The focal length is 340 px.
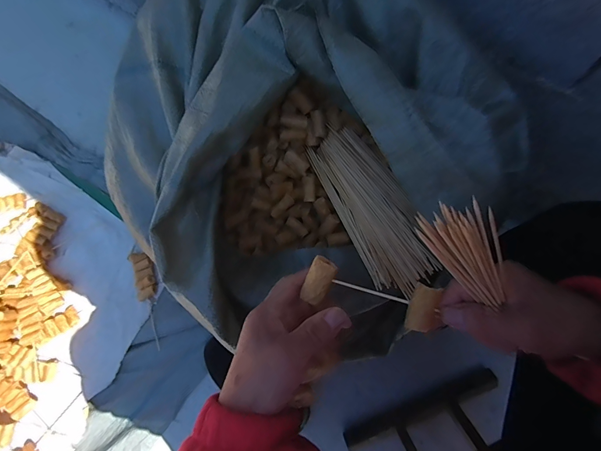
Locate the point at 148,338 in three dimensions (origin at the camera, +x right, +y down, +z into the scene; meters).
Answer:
(-0.322, 0.240, 0.744)

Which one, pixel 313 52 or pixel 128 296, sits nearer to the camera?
pixel 313 52

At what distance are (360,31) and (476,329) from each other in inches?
14.04

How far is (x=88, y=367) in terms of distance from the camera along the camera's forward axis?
74.6 cm

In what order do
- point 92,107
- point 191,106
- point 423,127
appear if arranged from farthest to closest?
point 92,107
point 191,106
point 423,127

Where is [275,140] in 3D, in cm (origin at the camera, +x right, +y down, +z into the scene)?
(-3.6, -12.6, 51.4)

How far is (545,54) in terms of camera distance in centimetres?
41.4

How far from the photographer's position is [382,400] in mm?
679

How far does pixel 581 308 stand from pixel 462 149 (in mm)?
201

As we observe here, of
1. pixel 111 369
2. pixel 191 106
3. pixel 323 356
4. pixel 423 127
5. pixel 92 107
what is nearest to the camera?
pixel 323 356

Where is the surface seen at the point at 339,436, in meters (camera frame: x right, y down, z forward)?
(0.079, 0.427, 0.694)

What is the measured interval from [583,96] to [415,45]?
0.236 m

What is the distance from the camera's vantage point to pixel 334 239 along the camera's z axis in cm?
50.1

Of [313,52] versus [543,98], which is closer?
[313,52]

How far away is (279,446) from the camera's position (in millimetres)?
253

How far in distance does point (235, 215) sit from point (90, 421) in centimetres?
55.5

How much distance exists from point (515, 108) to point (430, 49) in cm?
13.3

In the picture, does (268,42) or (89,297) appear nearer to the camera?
(268,42)

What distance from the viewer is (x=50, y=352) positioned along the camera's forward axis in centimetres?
74.6

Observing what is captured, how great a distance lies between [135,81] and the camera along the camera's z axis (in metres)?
0.517

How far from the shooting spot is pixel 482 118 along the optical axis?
386mm

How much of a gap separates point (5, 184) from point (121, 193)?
0.520 meters

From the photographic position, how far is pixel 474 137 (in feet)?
1.268
